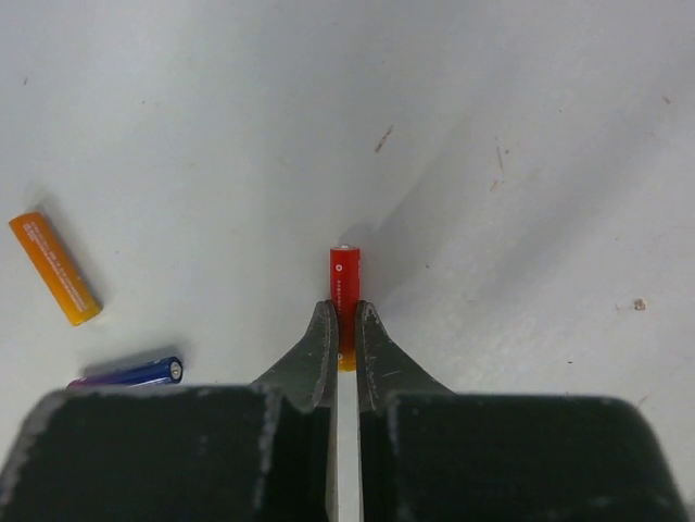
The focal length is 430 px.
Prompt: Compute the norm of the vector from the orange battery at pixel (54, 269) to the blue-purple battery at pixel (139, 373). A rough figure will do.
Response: around 48 millimetres

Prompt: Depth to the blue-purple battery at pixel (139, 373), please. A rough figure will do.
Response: around 154 millimetres

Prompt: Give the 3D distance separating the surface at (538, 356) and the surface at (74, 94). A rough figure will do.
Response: around 188 millimetres

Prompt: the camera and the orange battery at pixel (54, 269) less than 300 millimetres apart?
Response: yes

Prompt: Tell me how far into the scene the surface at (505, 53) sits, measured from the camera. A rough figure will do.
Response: around 135 millimetres

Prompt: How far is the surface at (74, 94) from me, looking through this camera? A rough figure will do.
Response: around 146 millimetres

